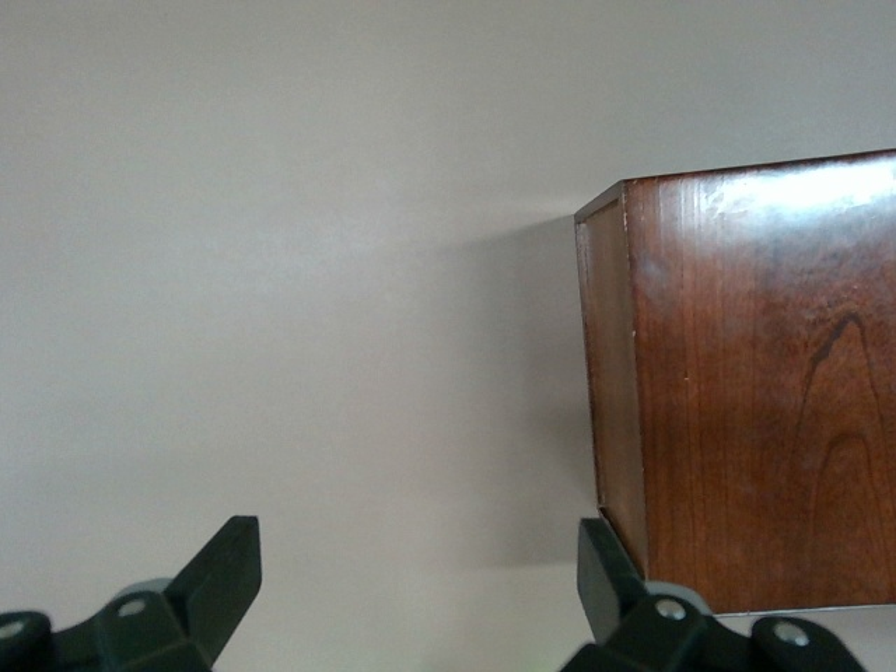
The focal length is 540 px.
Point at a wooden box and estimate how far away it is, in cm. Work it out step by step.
Pixel: (738, 286)
Edges: (734, 169), (759, 607)
Size in the image = sqrt((759 - 734)^2 + (607 - 169)^2) = 439 px
Real size ≈ 33.4 cm
Depth = focal length * real size / size in the image = 540 * 33.4 / 439 = 41.1 cm
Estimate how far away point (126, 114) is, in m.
0.616
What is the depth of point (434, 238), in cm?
61.2
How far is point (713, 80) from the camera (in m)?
0.578
